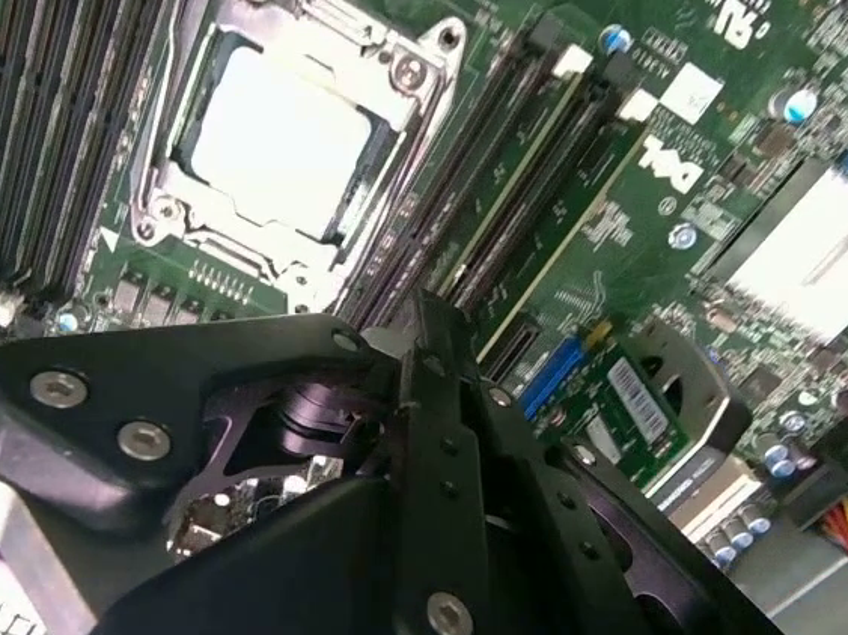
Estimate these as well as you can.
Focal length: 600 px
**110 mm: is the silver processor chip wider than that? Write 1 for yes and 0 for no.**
0

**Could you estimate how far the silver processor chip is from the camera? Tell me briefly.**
It's roughly 170 mm from the lens.

